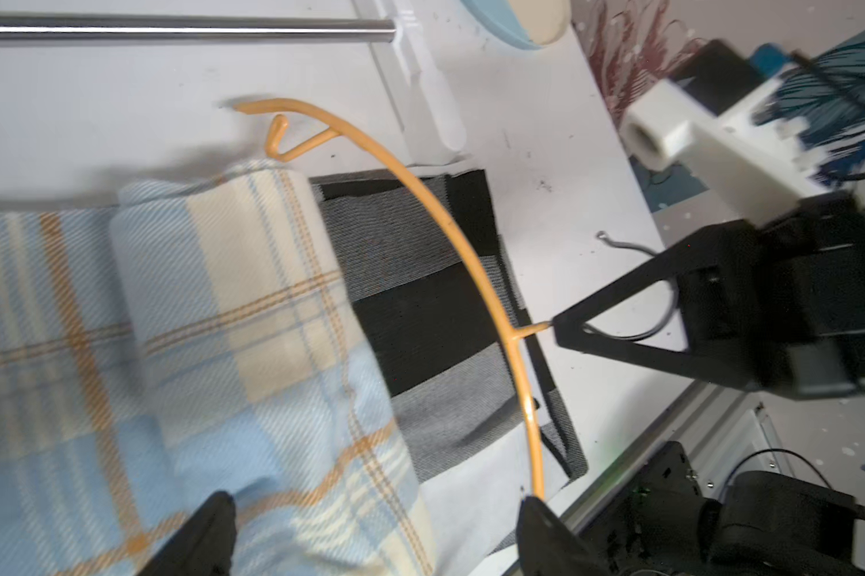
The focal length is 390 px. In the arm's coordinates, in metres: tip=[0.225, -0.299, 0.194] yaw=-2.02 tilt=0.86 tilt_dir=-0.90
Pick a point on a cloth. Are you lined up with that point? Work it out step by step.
Cloth: at (134, 358)
Spot straight below the gripper: (272, 458)
Offset right in the picture ≈ -0.071 m
Offset up in the picture ≈ 0.048 m
Picture right, in the arm's axes = (cos(yaw), sin(yaw)) = (cos(-2.02), sin(-2.02)) = (-0.434, -0.901)
Picture up, in the arm's axes = (-sin(yaw), cos(yaw)) = (0.901, -0.434)
Move = offset right × picture right + offset up × picture up = -0.071 × (-0.434, -0.901) + 0.048 × (0.901, -0.434) = (0.074, 0.043) m
New position = tip + move = (0.225, -0.299) + (0.074, 0.043) = (0.299, -0.256) m
Distance to move = √(0.074² + 0.043²) = 0.086 m
Lined up (within 0.02 m)? 0.086 ≥ 0.02, so no
